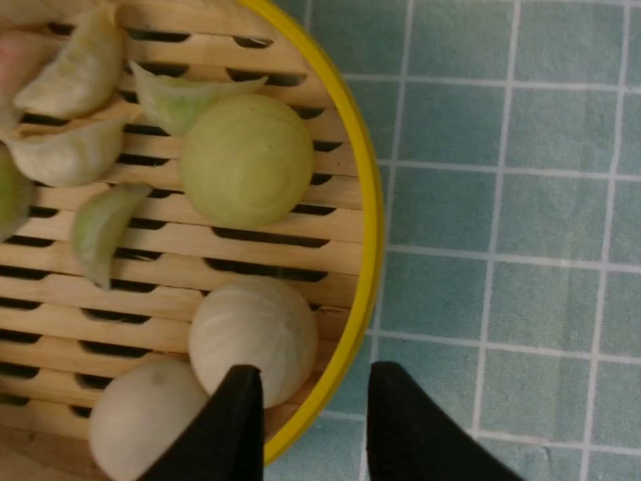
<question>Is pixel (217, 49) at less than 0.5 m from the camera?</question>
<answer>yes</answer>
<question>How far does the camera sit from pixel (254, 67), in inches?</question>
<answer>approx. 10.5 in</answer>
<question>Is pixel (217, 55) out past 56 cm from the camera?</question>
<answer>no</answer>
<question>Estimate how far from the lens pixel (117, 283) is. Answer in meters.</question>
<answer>approx. 0.269 m</answer>
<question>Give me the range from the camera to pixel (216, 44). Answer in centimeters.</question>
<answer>approx. 26.9 cm</answer>
